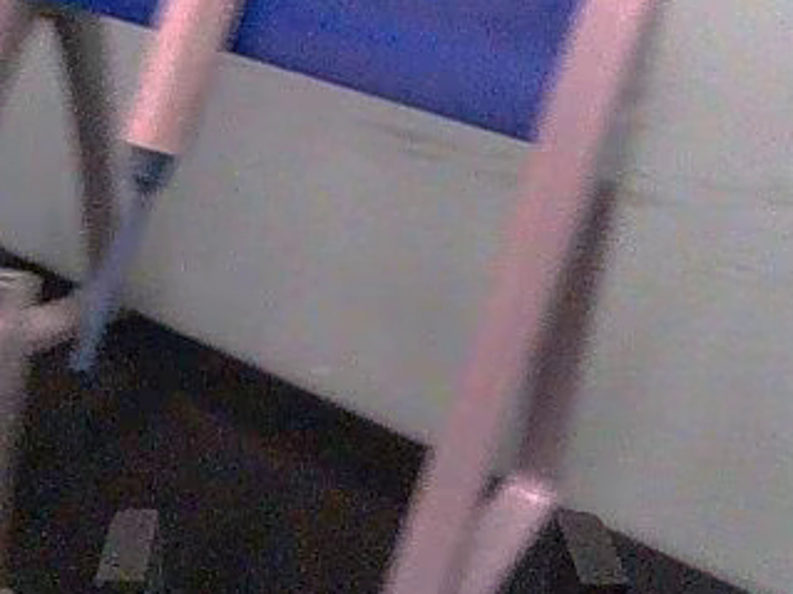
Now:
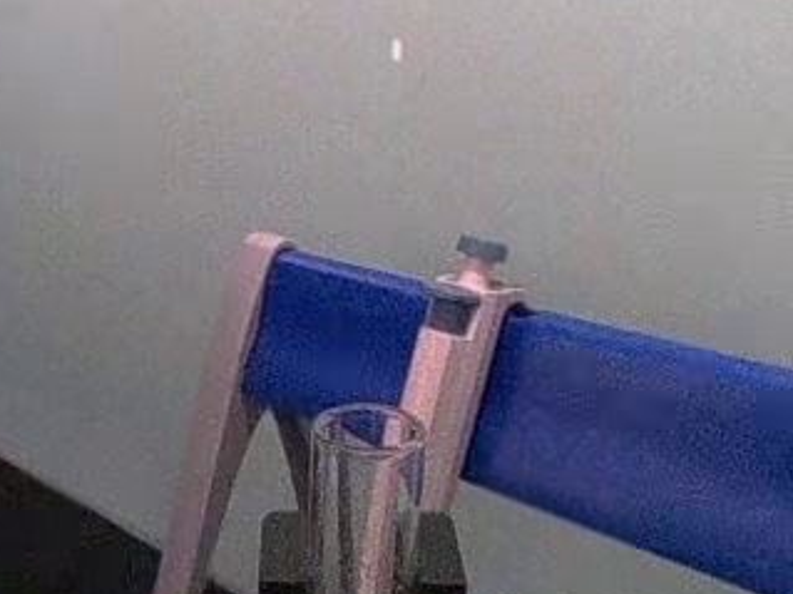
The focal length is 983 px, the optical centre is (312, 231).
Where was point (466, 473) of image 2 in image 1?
[230, 47]
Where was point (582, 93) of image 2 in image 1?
out of view
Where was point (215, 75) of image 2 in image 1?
out of view
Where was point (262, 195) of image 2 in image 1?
out of view
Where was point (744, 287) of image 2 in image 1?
out of view
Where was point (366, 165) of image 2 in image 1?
out of view
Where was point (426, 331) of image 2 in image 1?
out of view
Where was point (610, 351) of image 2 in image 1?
out of view
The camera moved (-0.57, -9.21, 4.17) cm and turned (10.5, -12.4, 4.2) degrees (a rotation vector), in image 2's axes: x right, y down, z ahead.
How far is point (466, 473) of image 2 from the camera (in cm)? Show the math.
Match in image 1: (230, 47)
Lens distortion: small
Corrected for the turn = (230, 47) rotated by (-10.5, 12.4, -4.2) degrees = (437, 228)
Disparity in y = 228 - 473 = -245 px
Pixels from centre = 228 - 231 = -3 px
Depth = (focal length * move down - pixels from centre * move ahead) / disparity = (983 * (-9.21) - (-3) * 4.17) / (-245) = (-9053.43 - (-12.51)) / (-245) = -9040.92 / (-245) = 36.9 cm
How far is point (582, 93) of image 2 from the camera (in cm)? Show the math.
Match in image 1: out of view, so can't triangulate
Depth by eye ≈ 45.2 cm
